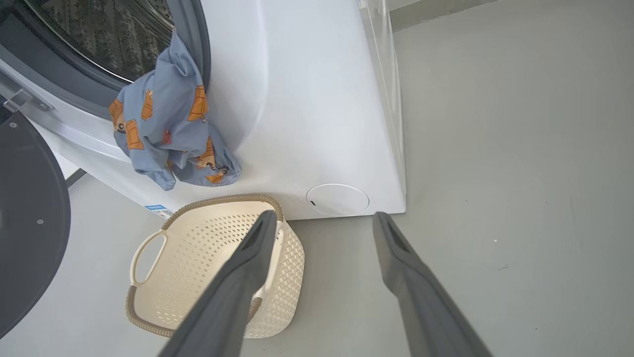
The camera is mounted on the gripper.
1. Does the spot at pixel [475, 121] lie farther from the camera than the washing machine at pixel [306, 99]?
Yes
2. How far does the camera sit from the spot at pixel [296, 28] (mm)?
197 mm
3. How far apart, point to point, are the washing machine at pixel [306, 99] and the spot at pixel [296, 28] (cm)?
6.9 cm
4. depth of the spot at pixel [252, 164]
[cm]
35.6 cm
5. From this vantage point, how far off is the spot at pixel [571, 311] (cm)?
27.2 cm
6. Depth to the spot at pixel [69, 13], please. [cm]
38.8 cm
